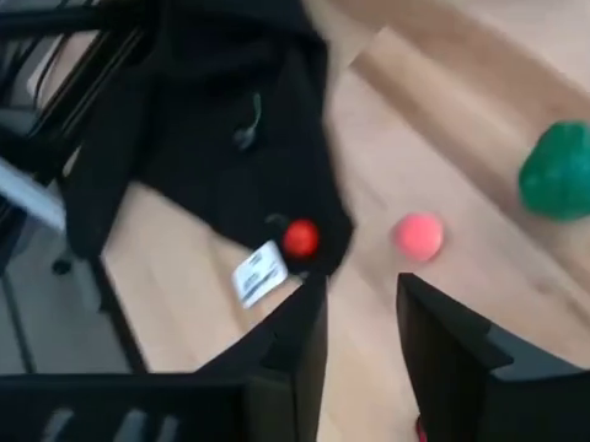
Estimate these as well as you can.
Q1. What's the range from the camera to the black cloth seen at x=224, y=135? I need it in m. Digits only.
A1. 0.366

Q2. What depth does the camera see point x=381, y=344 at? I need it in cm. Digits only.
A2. 27.4

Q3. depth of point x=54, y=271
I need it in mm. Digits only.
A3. 2093

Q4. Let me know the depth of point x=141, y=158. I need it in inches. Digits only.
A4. 17.0

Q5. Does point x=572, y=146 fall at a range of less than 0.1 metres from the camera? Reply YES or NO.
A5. NO

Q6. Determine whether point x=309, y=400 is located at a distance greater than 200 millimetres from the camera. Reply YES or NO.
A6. NO

